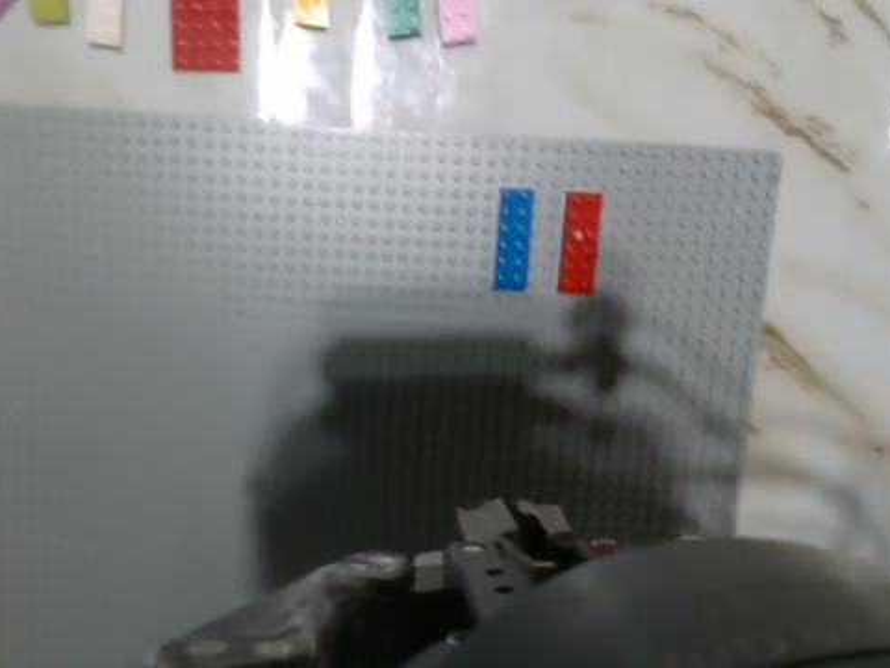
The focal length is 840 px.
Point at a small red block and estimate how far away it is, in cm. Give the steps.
Location: (208, 47)
Endpoints: (173, 36), (238, 36)
Apparent size = 238 − 173 = 65 px
Actual size ≈ 3.0 cm
Distance = focal length × actual size ÷ apparent size = 840 × 3.0 ÷ 65 = 38.8 cm
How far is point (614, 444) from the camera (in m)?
0.43
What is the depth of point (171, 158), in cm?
40.3
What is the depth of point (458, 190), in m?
0.41
